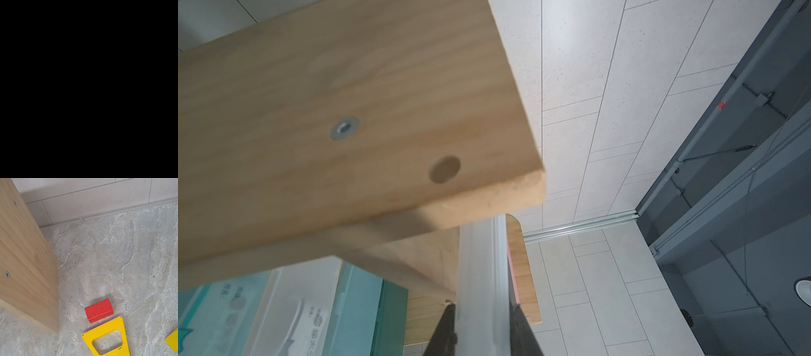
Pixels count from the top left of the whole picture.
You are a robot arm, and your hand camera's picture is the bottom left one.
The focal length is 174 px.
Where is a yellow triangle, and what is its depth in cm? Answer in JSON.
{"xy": [125, 354], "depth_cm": 35.2}
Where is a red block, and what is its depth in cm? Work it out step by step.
Position in the image: (98, 310)
Edge pixels: (86, 316), (111, 306)
Apparent size = √((111 − 86)² + (316 − 306)²) = 27 px
Physical size ≈ 5.9 cm
Distance = focal length × physical size / apparent size = 174 × 5.9 / 27 = 38.0 cm
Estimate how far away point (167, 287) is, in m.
0.41
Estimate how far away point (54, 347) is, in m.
0.40
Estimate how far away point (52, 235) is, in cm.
53.5
